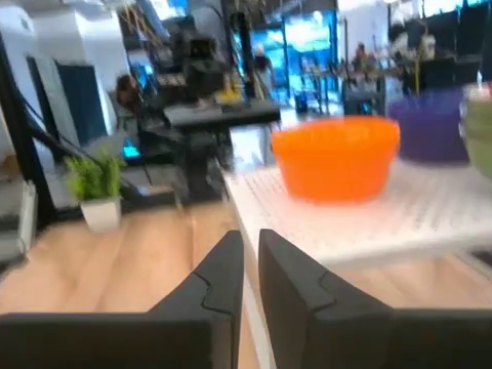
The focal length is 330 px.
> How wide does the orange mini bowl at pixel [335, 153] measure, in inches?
4.0 in.
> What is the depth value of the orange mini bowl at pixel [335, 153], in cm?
28.1 cm.
